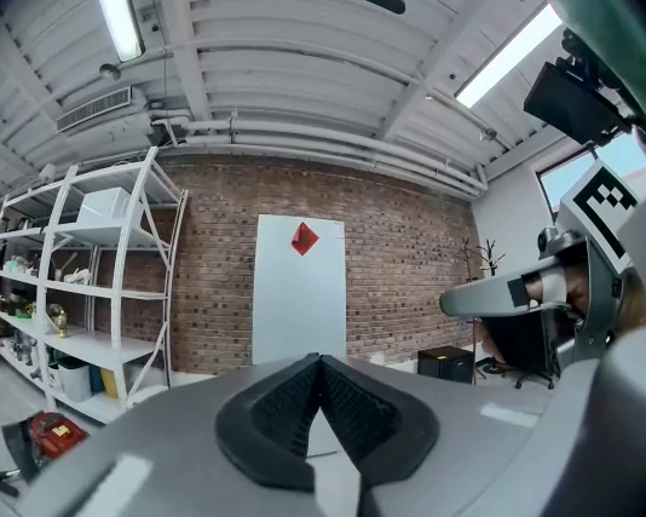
**Figure out whether the point at (318,116) or the point at (436,275) is nearer the camera.**
The point at (318,116).

**Please tell me the depth of the point at (214,118) as seen from the camera. No need to be exact.**
154cm.

**Let me check the distance from the point at (466,206) to the point at (223,329). No need to be exact.**
369cm.

